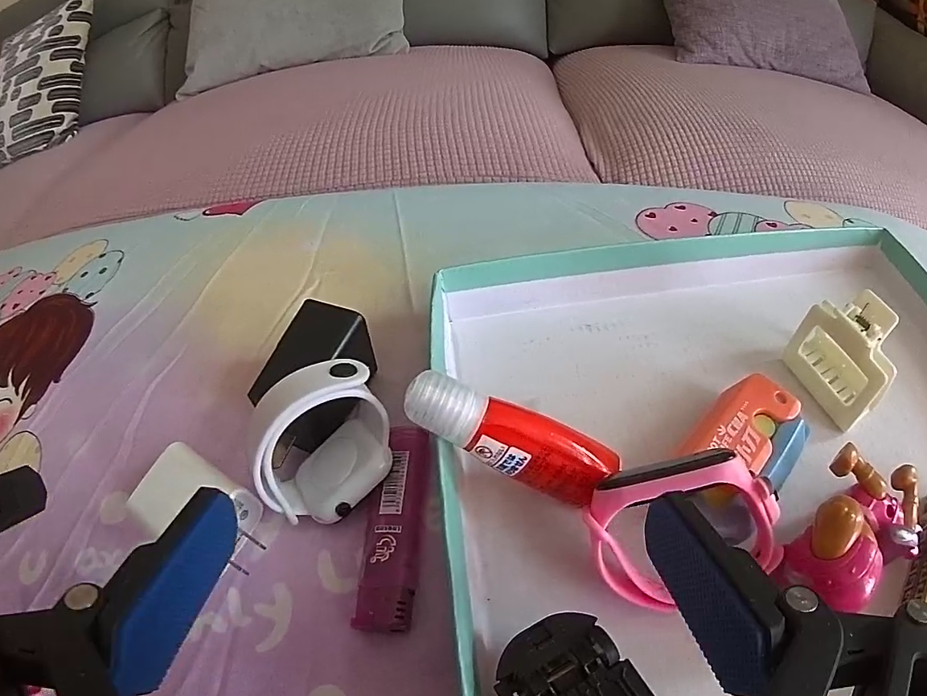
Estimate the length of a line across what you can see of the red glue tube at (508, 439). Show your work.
True size ≈ 2.2 cm
Edges: (494, 470), (524, 406)
Apparent size = √((524 - 494)² + (470 - 406)²) = 71 px
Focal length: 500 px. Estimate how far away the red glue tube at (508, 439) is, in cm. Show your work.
Distance from the camera = focal length · true size / apparent size = 500 · 2.2 / 71 = 15.5 cm
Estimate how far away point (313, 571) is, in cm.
16.5
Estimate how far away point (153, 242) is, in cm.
33.6
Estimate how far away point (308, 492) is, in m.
0.176
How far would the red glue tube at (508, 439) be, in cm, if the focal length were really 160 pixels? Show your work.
Distance from the camera = focal length · true size / apparent size = 160 · 2.2 / 71 = 5.0 cm
